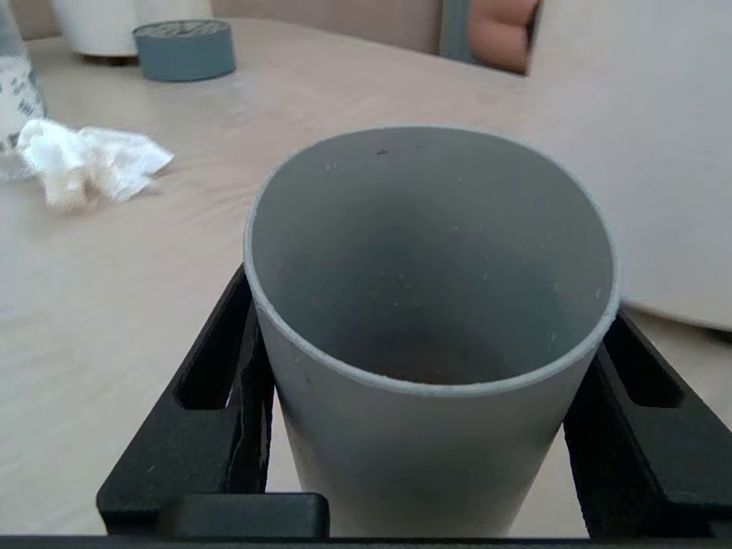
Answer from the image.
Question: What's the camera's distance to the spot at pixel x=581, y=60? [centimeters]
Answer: 22.4

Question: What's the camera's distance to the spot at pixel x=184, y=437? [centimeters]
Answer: 7.9

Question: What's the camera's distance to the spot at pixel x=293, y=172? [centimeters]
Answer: 11.0

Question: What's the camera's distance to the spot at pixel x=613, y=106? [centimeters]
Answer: 22.0

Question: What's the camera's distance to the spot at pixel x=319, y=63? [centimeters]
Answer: 72.2

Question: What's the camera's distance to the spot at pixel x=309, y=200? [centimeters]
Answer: 11.7

